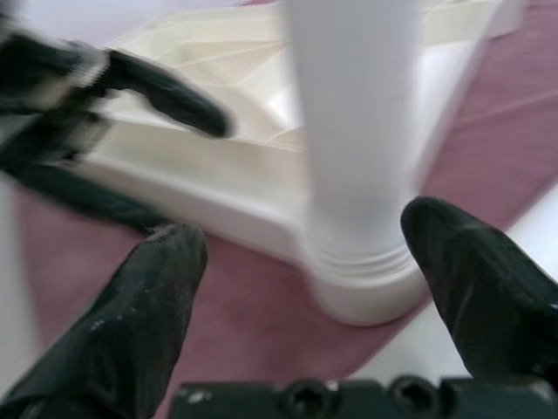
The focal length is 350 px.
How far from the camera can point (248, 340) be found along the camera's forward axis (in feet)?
0.476

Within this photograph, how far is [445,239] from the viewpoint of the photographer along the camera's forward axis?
0.081 metres

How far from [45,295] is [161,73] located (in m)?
0.143

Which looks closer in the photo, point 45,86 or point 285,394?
point 285,394

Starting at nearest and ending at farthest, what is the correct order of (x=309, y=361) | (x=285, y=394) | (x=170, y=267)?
(x=285, y=394) → (x=170, y=267) → (x=309, y=361)

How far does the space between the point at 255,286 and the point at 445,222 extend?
4.01 inches

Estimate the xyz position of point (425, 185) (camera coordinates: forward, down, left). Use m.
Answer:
(0.186, -0.010, -0.077)

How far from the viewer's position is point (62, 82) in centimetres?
15.6

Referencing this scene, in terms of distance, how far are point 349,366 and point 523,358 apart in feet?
0.252

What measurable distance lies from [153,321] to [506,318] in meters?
0.065

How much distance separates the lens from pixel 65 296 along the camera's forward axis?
200 millimetres

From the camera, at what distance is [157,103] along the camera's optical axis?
0.193 meters

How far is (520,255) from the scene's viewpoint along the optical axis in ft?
0.222

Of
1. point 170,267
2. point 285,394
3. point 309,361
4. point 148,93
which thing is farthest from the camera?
point 148,93

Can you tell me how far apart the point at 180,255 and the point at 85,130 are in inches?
4.91

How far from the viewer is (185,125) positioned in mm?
198

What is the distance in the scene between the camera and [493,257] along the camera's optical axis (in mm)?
68

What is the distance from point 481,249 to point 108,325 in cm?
7.3

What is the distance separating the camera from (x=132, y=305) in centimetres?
6.3

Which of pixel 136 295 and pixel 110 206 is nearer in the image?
pixel 136 295

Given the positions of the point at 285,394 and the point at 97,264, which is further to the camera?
the point at 97,264

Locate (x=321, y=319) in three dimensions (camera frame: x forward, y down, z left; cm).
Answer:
(14.4, 4.7, -1.7)

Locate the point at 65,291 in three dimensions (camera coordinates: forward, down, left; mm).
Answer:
(202, 50, 124)
